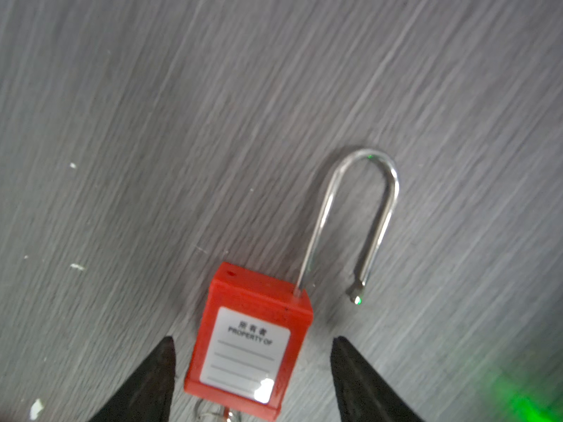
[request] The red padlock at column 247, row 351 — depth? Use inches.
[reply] About 3.4 in.
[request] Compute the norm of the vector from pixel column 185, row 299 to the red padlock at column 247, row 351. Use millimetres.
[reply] 37 mm or so.
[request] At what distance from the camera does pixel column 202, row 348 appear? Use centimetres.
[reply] Somewhere near 8.6 cm.
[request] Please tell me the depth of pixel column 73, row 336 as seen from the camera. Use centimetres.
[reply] Maybe 10.4 cm.
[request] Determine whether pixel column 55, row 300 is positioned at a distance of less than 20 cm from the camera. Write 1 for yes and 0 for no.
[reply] 1
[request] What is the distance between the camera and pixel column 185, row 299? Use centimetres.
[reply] It's roughly 10.3 cm from the lens.
